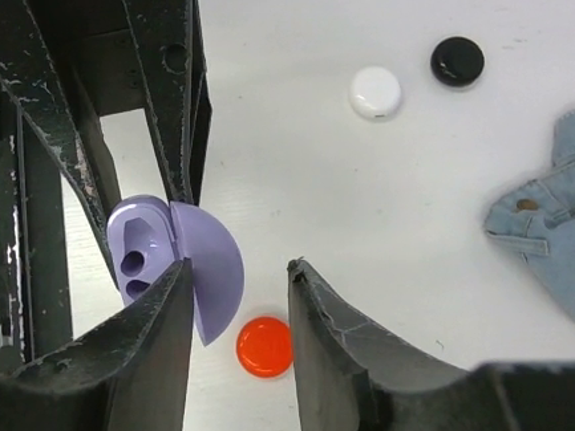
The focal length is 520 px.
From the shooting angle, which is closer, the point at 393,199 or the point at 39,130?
the point at 39,130

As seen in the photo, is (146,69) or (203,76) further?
(203,76)

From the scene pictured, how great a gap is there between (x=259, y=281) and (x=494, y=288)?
20.4cm

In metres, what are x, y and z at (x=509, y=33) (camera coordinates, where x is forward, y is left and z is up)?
(0.527, -0.219, 0.180)

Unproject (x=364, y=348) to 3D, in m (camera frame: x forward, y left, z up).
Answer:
(0.086, -0.012, -0.022)

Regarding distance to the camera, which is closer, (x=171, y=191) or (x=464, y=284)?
(x=171, y=191)

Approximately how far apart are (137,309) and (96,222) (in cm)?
8.4

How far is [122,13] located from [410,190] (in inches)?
14.02

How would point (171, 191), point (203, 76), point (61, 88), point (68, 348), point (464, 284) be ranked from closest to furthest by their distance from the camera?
point (68, 348) → point (61, 88) → point (171, 191) → point (203, 76) → point (464, 284)

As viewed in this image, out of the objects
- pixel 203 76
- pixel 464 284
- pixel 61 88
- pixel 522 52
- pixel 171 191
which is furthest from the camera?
pixel 522 52

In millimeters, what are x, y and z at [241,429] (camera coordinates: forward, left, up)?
(420, 38, -174)

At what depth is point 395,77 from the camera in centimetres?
48.9

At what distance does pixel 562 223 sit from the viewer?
428mm

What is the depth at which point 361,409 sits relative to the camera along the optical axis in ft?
0.20

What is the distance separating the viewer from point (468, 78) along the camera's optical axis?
0.49 metres

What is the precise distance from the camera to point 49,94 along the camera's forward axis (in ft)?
0.50

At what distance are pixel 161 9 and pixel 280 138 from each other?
0.34 metres

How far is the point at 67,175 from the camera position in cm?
16.7

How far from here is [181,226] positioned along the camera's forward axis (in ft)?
0.51

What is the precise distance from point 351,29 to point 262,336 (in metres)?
0.31

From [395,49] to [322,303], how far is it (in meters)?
0.45

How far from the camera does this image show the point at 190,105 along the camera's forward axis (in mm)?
185

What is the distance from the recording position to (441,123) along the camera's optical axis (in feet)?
1.63
